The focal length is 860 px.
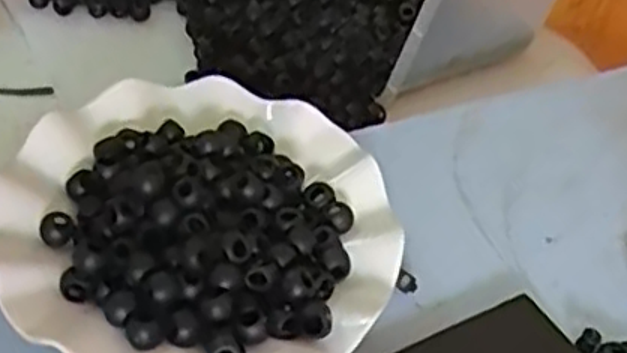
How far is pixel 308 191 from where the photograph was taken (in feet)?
1.38

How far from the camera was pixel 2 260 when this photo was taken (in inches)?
14.15

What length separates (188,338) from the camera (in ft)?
1.16

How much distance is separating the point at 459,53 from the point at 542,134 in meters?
0.12

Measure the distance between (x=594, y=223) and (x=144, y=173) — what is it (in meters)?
0.24

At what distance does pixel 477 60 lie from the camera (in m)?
0.63

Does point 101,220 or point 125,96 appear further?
point 125,96

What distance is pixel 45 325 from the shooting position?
1.144 ft

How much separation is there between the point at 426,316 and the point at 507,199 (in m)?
0.10

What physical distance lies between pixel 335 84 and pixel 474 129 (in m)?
0.13

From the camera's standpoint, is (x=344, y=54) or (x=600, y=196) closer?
(x=600, y=196)

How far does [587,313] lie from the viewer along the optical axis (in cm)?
42.7

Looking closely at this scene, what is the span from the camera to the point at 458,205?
1.520 ft

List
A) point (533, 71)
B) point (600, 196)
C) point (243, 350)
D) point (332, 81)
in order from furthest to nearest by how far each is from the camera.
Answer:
point (533, 71), point (332, 81), point (600, 196), point (243, 350)

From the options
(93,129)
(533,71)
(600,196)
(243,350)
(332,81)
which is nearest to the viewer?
(243,350)

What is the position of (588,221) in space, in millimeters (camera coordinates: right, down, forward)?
(144, 24, 468)

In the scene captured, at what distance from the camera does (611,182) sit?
0.49m

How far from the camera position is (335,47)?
61.4 cm

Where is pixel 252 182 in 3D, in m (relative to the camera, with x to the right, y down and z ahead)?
(-0.028, 0.003, 0.401)

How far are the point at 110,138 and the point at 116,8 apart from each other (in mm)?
253

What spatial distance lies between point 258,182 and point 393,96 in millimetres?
213

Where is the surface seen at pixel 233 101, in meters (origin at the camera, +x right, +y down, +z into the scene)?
(-0.042, -0.039, 0.446)

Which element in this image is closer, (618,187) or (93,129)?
(93,129)
